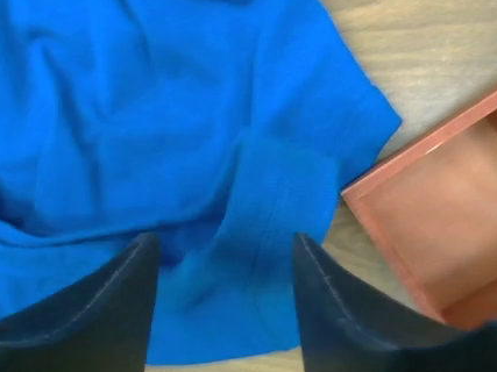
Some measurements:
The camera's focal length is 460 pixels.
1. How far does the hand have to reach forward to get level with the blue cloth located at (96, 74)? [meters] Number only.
0.152
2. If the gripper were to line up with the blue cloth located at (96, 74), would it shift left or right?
left
